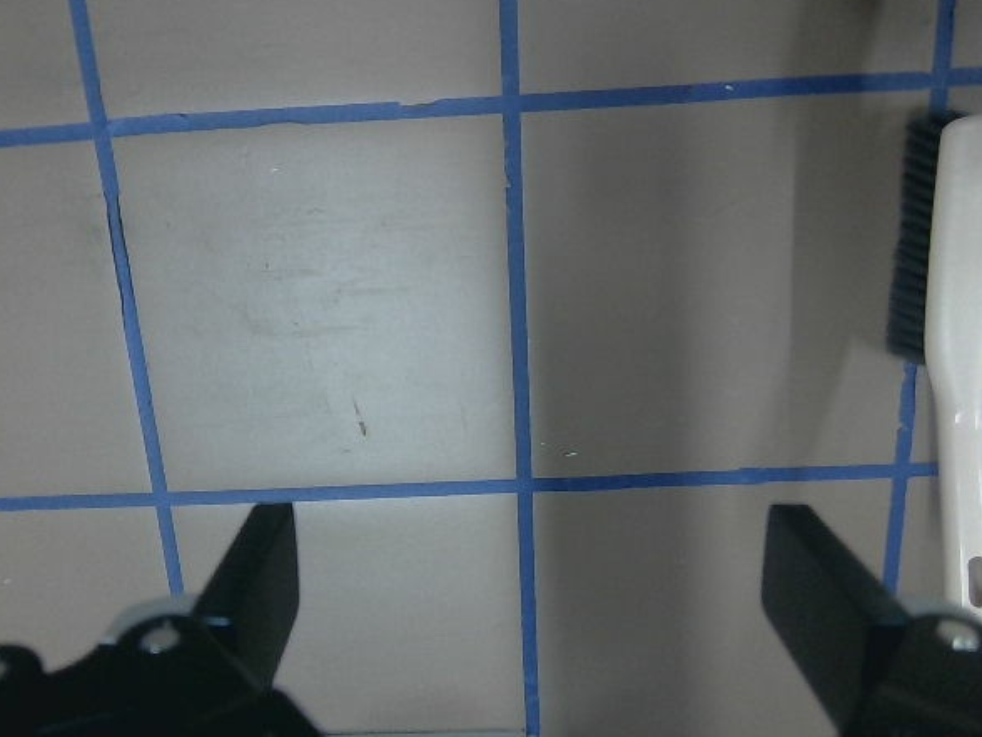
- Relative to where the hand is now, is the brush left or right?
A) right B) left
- A) right
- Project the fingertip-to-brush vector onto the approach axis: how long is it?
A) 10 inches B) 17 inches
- A) 10 inches
